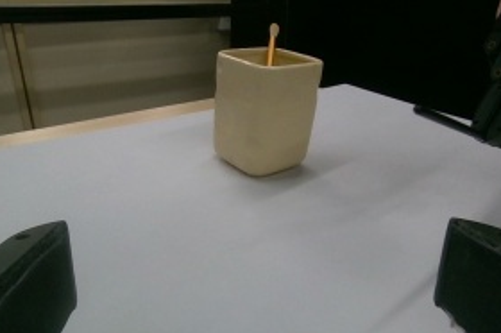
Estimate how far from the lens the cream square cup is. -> 343 mm
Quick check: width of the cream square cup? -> 99 mm
